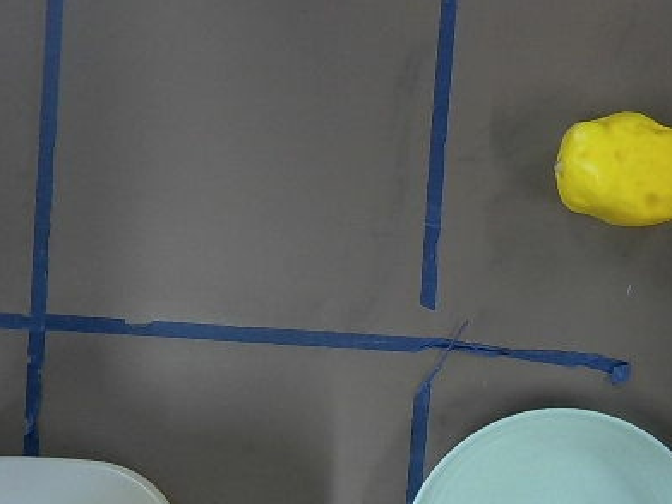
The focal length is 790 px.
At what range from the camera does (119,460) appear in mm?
515

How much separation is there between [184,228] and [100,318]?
78mm

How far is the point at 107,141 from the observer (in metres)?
0.516

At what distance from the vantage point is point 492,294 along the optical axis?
499 millimetres

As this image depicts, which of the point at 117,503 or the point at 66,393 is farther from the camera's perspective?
the point at 66,393

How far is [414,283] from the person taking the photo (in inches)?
19.78

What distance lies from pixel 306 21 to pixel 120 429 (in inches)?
11.13

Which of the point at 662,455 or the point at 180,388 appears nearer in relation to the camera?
the point at 662,455

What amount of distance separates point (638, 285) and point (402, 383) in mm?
165

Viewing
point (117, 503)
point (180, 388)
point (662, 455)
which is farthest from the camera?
point (180, 388)

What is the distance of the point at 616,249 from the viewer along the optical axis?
0.493m

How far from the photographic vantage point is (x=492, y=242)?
49.9cm

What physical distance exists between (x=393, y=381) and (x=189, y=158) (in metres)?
0.190

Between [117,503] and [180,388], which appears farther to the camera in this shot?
[180,388]

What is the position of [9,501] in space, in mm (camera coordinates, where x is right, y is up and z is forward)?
(-158, -122, 397)

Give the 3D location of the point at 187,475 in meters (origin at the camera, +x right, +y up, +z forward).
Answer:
(-0.094, -0.143, 0.512)

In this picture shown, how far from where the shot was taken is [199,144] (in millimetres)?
512

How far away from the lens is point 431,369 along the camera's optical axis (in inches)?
19.75

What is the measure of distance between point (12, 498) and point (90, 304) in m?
0.143

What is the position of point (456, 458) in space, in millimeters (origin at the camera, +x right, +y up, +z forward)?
(75, -129, 484)

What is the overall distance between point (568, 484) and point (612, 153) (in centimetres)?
21.0

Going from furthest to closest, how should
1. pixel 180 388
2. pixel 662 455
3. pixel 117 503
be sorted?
pixel 180 388 > pixel 662 455 > pixel 117 503

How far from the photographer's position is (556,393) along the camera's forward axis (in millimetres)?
496
